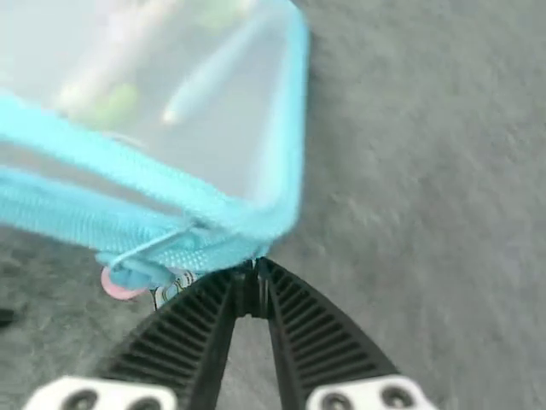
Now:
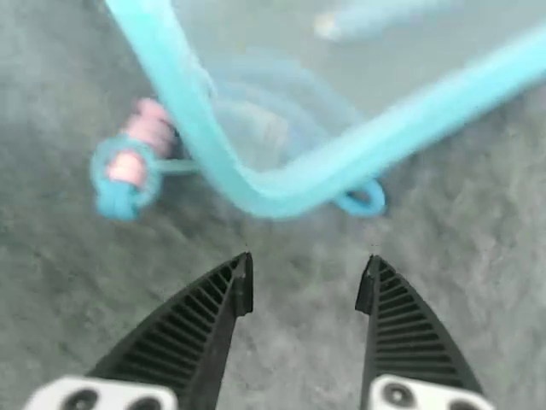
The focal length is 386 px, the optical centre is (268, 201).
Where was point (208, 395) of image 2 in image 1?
on the gripper
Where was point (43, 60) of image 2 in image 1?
out of view
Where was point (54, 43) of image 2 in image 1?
out of view
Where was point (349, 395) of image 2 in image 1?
hidden
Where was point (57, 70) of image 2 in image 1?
out of view
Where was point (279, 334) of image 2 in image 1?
[118, 311]
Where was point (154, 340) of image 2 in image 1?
on the gripper
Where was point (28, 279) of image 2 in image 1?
out of view
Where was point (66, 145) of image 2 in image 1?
out of view
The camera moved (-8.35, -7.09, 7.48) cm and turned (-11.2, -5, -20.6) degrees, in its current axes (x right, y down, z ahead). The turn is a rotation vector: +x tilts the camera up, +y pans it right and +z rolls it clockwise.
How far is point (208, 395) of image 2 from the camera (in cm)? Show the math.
In image 1: it moves with the camera, so can't triangulate
Depth by eye ~ 9.1 cm
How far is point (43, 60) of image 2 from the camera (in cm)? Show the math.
In image 1: out of view, so can't triangulate
Depth by eye ~ 14.6 cm
